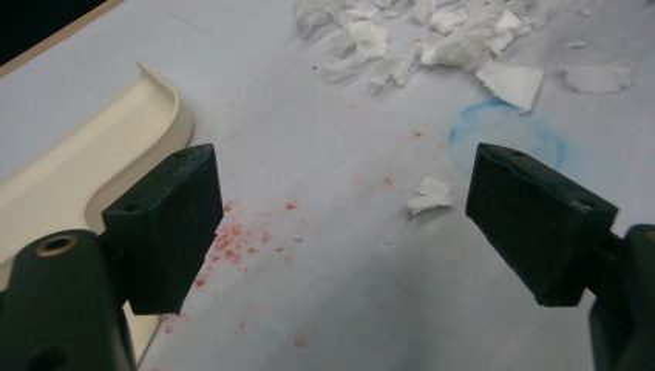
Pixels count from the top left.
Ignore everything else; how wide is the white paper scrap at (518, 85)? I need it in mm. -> Measured across, the white paper scrap at (518, 85) comes to 29 mm.
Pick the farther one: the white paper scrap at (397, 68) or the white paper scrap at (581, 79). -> In terms of distance to the camera, between the white paper scrap at (397, 68) and the white paper scrap at (581, 79) the larger belongs to the white paper scrap at (397, 68).
